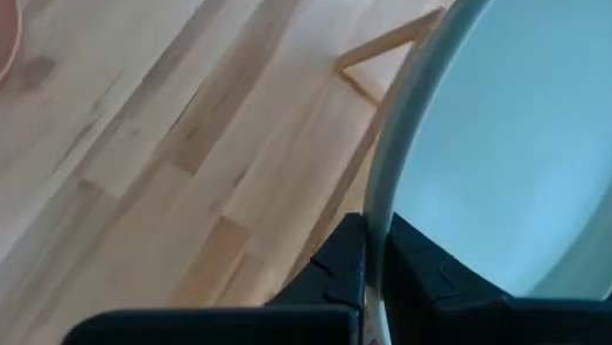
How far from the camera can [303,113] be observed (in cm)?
43.9

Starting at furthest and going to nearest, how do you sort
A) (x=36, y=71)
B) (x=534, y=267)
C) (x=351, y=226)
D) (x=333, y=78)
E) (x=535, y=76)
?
(x=333, y=78)
(x=36, y=71)
(x=534, y=267)
(x=535, y=76)
(x=351, y=226)

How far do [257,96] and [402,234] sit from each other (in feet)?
1.140

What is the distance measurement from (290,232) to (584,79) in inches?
13.26

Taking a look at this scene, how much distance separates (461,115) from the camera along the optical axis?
0.116 meters

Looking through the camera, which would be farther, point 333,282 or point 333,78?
point 333,78

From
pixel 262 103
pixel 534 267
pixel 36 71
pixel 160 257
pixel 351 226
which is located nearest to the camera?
pixel 351 226

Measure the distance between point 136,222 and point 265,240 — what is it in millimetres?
129

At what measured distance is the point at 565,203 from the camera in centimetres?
16.5

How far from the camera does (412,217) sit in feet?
0.397

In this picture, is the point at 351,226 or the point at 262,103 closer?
the point at 351,226

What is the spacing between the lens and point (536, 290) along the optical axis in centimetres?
17.3

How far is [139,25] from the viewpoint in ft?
1.177

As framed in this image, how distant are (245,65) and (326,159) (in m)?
0.141

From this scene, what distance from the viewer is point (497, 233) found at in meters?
0.150

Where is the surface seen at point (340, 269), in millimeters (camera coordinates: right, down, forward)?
(7, 18, 70)

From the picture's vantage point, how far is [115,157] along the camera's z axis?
13.93 inches

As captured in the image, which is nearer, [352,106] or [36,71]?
[36,71]

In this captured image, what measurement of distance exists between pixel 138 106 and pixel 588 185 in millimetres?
354

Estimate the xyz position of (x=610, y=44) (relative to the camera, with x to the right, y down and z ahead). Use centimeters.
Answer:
(11.9, -5.0, 13.6)

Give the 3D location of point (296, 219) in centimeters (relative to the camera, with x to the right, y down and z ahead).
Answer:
(-1.0, 5.4, 43.7)

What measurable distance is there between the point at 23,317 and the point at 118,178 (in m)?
0.131

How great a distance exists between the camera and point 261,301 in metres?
0.420
